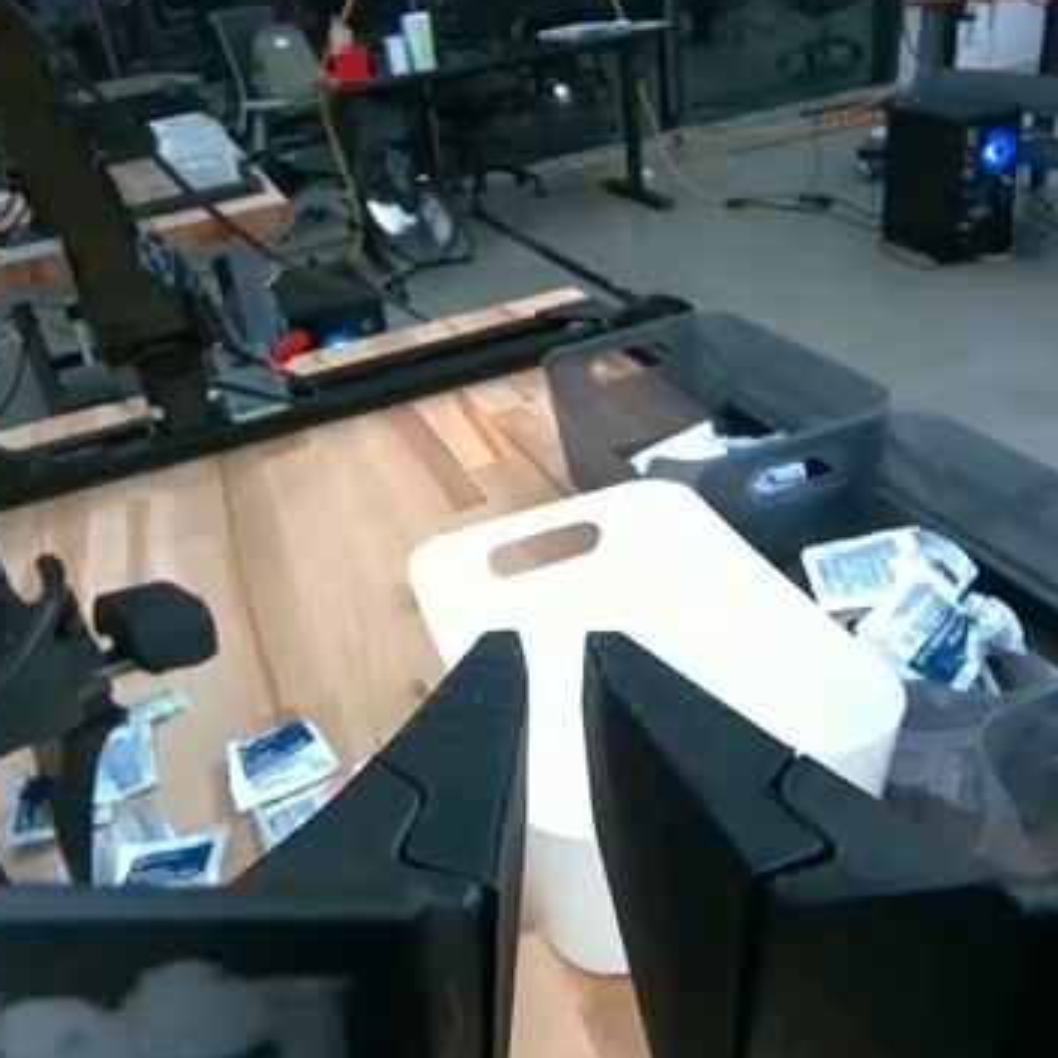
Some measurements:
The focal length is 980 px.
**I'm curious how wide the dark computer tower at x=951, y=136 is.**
0.41 m

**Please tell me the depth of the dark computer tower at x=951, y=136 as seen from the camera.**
2.99 m

